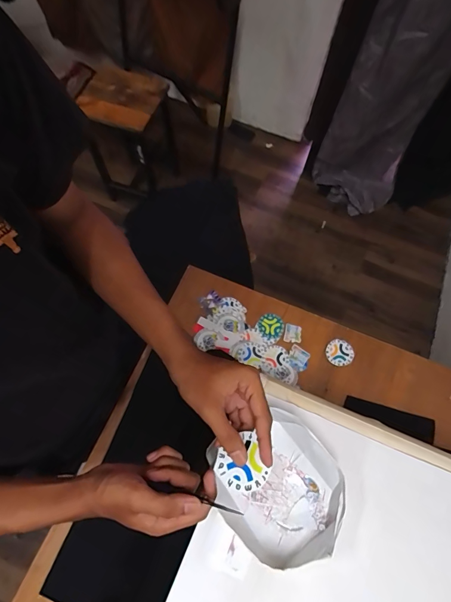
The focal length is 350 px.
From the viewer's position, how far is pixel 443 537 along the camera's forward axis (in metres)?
0.487

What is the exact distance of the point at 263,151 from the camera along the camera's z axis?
6.349 ft

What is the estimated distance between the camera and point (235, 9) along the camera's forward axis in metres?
1.205

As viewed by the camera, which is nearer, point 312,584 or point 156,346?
point 156,346

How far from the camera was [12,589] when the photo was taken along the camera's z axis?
1.169 meters

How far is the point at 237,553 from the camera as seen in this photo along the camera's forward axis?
0.474 metres

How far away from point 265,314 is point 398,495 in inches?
15.75

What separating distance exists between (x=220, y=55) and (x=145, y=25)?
1.166ft

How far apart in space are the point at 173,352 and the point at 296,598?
36.5 cm

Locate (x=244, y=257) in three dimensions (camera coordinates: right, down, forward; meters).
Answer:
(0.096, -0.222, 1.803)

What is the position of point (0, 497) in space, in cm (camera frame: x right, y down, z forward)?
(-22.9, 20.0, 35.4)

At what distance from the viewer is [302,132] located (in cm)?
192.9

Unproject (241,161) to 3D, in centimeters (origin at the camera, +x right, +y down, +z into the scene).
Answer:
(8.7, -77.1, 194.2)

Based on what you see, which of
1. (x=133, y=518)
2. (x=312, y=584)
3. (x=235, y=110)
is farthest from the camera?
(x=235, y=110)

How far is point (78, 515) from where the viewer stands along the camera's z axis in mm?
360

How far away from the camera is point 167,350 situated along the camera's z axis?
0.400 meters

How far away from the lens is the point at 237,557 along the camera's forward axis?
47.2cm

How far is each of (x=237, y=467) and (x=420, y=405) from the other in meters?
0.515

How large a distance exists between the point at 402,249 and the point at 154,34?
59.27 inches

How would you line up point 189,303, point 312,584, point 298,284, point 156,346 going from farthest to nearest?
point 298,284 > point 189,303 > point 312,584 > point 156,346

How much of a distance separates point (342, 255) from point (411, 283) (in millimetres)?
372

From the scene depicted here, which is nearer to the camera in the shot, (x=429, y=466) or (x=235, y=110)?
(x=429, y=466)
